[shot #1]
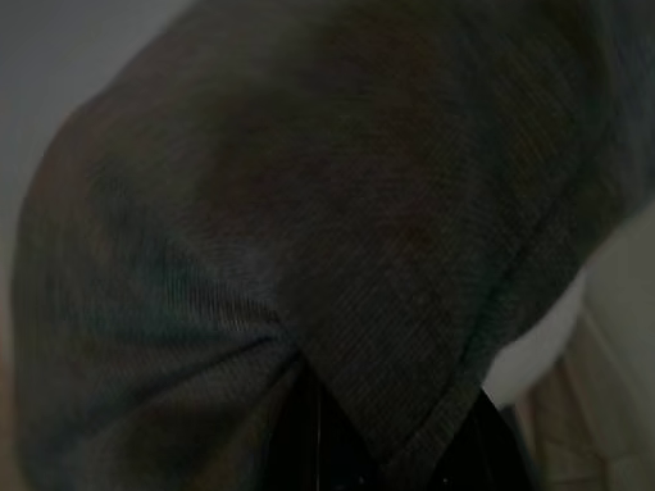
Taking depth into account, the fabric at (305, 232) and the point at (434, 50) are 3.5 centimeters apart.
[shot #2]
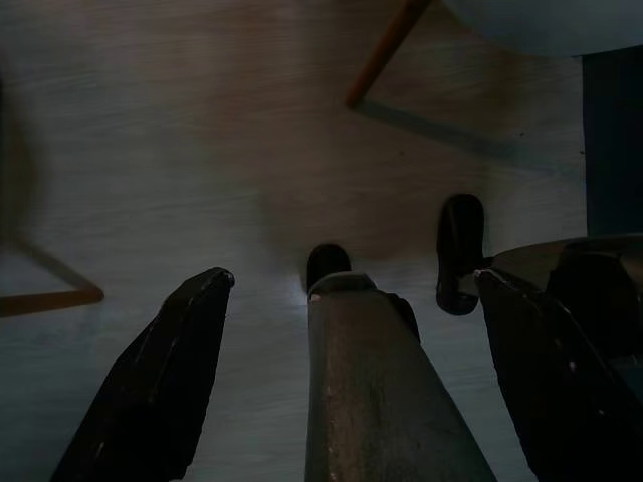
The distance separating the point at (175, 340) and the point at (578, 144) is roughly 76.0 centimeters.
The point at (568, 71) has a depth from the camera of 66.7 centimeters.
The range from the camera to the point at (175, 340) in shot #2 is 7.6 centimeters.
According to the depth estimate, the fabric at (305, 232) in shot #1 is 7.2 centimeters from the camera.
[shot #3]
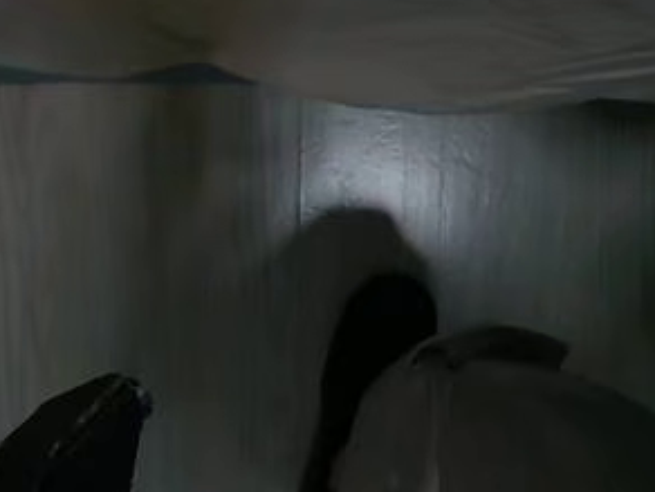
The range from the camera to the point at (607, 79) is 31.2 centimeters.
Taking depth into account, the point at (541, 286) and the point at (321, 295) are 15.0 centimeters apart.
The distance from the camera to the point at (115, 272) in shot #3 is 60.9 centimeters.
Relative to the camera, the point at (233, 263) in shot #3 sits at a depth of 61.1 centimeters.
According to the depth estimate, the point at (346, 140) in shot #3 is 60.5 centimeters from the camera.
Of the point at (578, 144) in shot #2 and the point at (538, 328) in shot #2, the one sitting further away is the point at (578, 144) in shot #2.
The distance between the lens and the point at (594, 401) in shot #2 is 6.5 centimeters.
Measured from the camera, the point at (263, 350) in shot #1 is 8.3 centimeters away.
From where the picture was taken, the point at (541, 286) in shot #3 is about 61.7 centimeters away.
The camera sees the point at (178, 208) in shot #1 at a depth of 8.3 centimeters.
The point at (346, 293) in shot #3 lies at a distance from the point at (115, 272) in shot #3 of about 15.4 centimeters.
